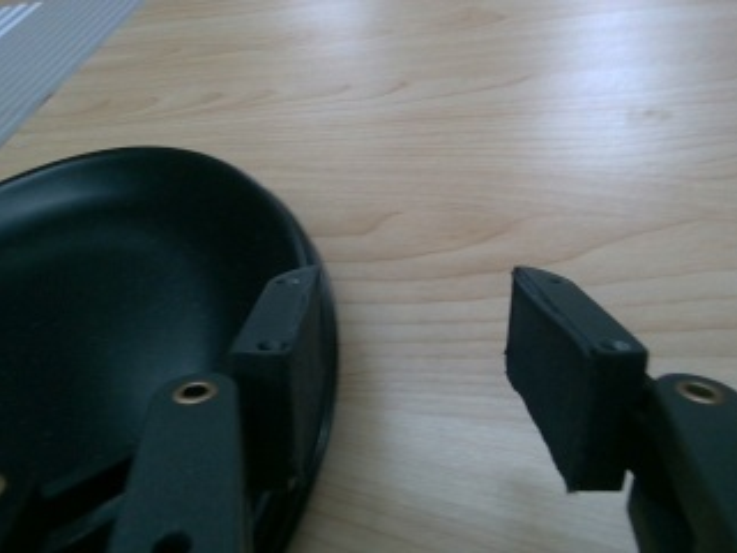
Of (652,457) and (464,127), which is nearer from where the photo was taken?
(652,457)

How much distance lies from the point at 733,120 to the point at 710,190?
4.2 centimetres

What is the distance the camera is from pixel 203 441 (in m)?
0.061

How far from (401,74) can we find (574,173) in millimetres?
120

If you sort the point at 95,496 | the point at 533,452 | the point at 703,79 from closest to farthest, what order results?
the point at 95,496, the point at 533,452, the point at 703,79

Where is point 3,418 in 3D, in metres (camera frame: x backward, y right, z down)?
(-0.176, -0.128, 0.050)

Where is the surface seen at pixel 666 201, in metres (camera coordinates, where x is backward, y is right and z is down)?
(-0.184, 0.111, -0.028)

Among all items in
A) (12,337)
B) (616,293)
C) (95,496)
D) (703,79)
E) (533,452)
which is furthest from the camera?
(703,79)

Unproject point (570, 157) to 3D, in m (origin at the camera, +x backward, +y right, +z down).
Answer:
(-0.209, 0.085, -0.050)

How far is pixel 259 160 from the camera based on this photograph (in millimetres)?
260

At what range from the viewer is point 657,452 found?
0.221 feet

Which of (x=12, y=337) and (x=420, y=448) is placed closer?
(x=420, y=448)

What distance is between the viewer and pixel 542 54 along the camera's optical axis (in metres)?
0.258

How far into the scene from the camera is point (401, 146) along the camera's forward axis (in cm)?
23.9

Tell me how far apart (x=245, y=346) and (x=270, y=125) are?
0.225 meters

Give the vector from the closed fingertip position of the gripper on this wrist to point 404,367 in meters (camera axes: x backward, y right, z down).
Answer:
(-0.057, 0.002, 0.024)

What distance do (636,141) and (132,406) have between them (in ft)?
0.718

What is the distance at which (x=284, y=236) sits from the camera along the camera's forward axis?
0.561ft

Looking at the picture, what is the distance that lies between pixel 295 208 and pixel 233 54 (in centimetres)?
17.3

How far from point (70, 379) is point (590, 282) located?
0.615 ft

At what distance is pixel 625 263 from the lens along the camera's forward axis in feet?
0.566

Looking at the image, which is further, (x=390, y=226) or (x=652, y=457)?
(x=390, y=226)

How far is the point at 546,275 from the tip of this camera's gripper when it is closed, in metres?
0.029

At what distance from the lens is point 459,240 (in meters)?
0.196

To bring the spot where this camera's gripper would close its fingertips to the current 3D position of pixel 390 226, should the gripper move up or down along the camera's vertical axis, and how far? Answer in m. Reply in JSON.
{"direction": "up", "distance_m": 0.027}

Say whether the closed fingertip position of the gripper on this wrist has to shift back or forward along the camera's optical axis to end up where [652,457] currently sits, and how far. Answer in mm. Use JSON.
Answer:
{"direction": "back", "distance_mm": 43}

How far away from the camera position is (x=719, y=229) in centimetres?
17.2
